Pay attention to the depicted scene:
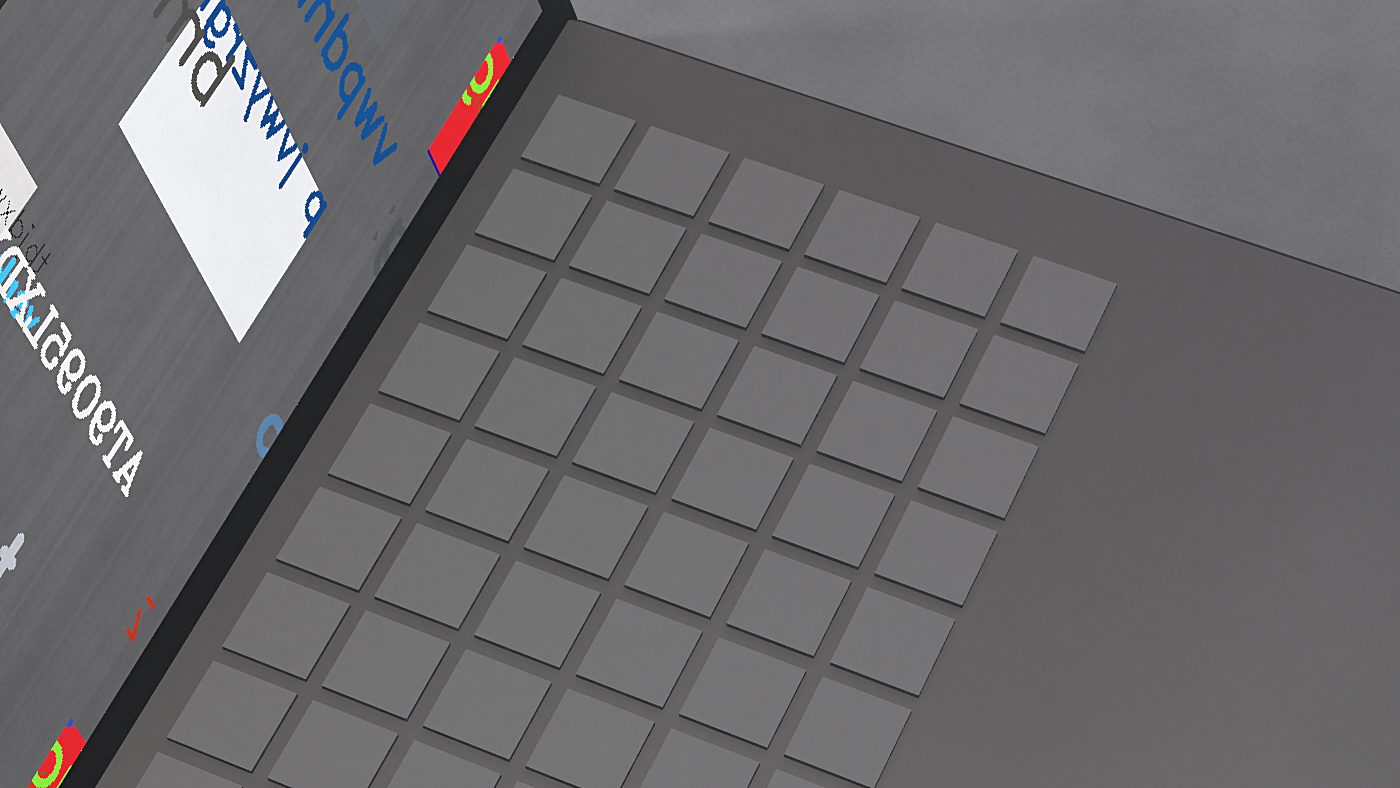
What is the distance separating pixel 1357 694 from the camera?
1.955 feet

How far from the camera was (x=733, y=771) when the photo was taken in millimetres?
590

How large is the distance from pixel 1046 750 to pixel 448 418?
12.2 centimetres

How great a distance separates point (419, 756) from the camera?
59.4 centimetres

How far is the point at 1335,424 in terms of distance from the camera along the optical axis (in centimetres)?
62.6

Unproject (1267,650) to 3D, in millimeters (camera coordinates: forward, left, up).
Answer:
(601, -95, -43)

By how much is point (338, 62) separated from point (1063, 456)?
142 millimetres

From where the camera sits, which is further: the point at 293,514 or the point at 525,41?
the point at 525,41

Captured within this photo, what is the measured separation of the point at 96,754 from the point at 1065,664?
161 millimetres

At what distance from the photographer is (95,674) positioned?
58.7 cm

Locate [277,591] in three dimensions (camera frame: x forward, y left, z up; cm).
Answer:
(61.3, 7.2, -3.4)

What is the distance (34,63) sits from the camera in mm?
547

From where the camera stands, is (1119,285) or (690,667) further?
(1119,285)

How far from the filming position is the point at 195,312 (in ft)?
1.95

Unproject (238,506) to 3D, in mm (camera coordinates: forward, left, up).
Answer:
(616, 79, -19)

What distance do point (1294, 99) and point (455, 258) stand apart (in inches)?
6.41

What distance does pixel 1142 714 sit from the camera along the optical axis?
23.43 inches

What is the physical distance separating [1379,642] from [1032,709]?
0.195 feet

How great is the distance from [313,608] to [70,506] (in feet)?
0.18

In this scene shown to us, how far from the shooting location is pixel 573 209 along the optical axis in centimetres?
65.7
